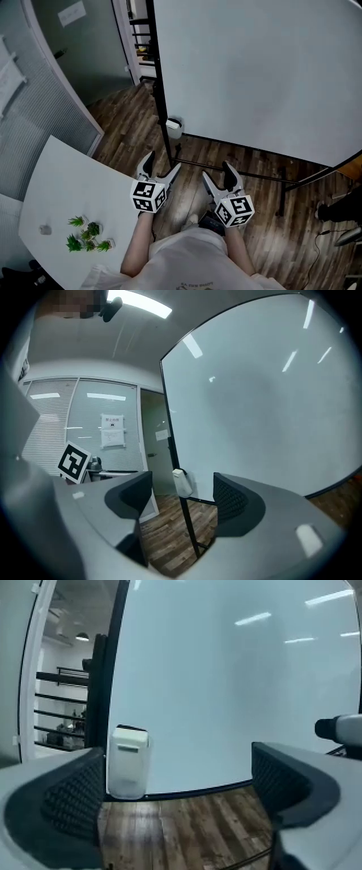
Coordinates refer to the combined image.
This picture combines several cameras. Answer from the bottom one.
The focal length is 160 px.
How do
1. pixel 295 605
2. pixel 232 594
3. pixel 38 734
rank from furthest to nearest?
1. pixel 38 734
2. pixel 295 605
3. pixel 232 594

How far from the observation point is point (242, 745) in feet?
1.334

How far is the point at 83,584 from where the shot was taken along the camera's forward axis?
2.076 metres

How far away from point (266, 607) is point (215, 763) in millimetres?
414

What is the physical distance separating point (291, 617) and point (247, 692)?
281mm

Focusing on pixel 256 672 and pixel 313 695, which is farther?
pixel 313 695

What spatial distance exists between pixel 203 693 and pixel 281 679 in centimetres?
23.9

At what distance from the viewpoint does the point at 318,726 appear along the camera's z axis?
0.189 meters

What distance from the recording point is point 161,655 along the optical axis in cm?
28.5

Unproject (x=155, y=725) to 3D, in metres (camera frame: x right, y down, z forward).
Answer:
(-0.048, 0.001, 0.322)

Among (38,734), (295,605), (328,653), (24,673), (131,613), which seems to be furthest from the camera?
(38,734)

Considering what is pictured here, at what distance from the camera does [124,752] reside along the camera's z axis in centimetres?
25.1

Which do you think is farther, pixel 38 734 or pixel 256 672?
pixel 38 734

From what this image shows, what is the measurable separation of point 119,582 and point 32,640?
147.4cm

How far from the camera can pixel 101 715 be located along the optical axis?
0.922 ft

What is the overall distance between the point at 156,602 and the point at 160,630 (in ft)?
0.186

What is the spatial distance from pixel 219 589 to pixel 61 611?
4.097 meters

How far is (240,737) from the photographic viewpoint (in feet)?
1.305

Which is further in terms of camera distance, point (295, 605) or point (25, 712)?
point (25, 712)

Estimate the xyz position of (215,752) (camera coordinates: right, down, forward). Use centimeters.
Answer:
(7.8, 6.3, 38.6)

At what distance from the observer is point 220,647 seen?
0.317m

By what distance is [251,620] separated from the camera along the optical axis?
0.322 m

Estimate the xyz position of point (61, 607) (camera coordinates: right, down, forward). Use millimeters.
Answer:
(-2678, -2382, 2459)
